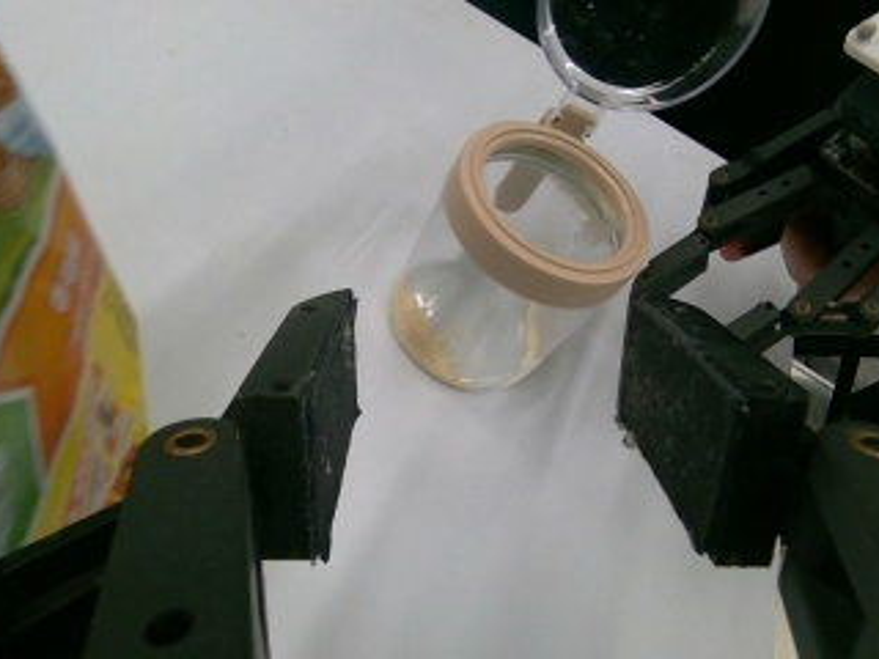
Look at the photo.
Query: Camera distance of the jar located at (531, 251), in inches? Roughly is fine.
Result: The camera is 8 inches from the jar located at (531, 251).
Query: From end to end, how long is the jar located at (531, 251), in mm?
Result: Best guess, 117 millimetres.
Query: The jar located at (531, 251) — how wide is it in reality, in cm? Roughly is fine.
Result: Just about 7 centimetres.
